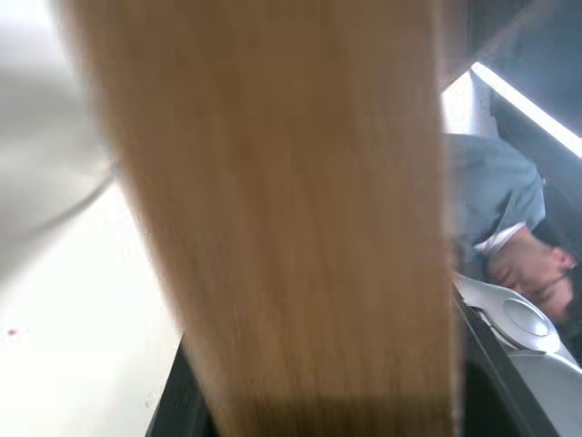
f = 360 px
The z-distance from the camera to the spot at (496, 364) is 6.6 cm.
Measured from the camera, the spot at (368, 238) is 6.0 cm away.
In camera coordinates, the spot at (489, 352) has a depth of 6.8 cm.
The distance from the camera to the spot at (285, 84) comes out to 5.3 cm.
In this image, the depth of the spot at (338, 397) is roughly 6.0 cm.
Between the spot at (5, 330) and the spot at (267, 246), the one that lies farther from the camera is the spot at (5, 330).
